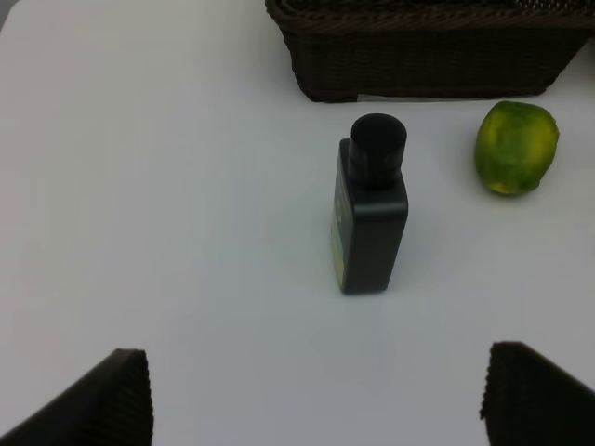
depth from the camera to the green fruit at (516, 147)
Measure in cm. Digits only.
43.4
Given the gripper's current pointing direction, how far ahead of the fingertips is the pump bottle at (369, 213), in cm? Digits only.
20.8
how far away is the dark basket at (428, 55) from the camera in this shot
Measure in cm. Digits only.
48.0
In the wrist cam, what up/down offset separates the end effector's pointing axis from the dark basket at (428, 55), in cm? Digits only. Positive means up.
2.1
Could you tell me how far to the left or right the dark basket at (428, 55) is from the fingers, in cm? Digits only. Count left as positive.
-10.5
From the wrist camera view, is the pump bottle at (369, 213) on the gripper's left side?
nope
